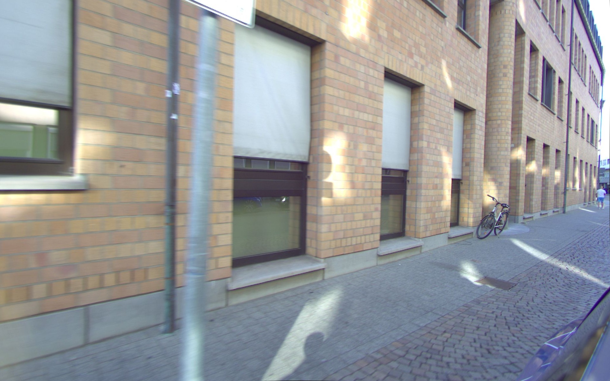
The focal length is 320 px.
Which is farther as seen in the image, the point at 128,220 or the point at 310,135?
the point at 310,135

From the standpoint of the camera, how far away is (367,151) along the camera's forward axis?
17.6ft

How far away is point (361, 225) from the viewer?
17.5ft

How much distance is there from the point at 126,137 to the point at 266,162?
207cm

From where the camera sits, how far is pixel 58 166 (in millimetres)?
2948

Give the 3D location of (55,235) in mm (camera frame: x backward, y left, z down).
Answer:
(-2647, 2058, 391)

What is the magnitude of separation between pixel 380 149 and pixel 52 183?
4.60 metres

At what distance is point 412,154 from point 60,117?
20.0 ft

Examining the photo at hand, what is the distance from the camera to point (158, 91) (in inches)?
124

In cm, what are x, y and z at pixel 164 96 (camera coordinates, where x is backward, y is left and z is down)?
(-315, 137, -87)

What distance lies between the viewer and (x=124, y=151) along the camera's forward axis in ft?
9.70

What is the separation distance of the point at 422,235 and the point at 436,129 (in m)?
2.26

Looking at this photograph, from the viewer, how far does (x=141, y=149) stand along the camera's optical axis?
3.06 metres

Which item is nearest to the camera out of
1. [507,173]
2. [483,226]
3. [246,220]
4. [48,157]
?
[48,157]

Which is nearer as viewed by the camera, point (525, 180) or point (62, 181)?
point (62, 181)

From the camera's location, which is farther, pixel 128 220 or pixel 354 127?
pixel 354 127

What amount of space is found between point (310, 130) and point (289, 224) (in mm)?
1453

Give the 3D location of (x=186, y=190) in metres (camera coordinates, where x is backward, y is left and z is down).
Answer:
(-3.35, 1.22, 0.03)

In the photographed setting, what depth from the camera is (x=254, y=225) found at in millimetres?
4661

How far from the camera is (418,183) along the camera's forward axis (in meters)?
6.76

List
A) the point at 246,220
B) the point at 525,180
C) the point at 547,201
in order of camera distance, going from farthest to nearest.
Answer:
the point at 547,201 → the point at 525,180 → the point at 246,220

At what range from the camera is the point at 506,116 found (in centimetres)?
1043

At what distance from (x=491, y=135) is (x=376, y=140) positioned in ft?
23.8
